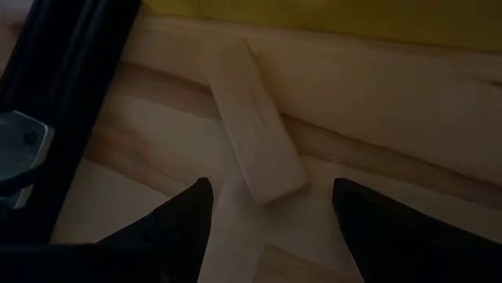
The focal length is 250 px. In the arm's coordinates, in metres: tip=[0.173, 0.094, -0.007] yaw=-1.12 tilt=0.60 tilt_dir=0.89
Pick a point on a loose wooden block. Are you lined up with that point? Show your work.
Loose wooden block: at (258, 134)
Going straight down, the gripper lands at: (276, 188)
Offset right in the picture ≈ -0.006 m
Offset up in the picture ≈ 0.024 m
Picture right, in the arm's axes = (cos(yaw), sin(yaw)) = (cos(-1.12), sin(-1.12)) = (0.436, -0.900)
Picture up, in the arm's axes = (-sin(yaw), cos(yaw)) = (0.900, 0.436)
Move = offset right * picture right + offset up * picture up = -0.006 * (0.436, -0.900) + 0.024 * (0.900, 0.436) = (0.019, 0.016) m
Goal = tip + move = (0.173, 0.094) + (0.019, 0.016) = (0.192, 0.110) m
Length of the move = sqrt(0.019^2 + 0.016^2) = 0.025 m
Lined up (within 0.02 m)? 0.025 >= 0.02, so no
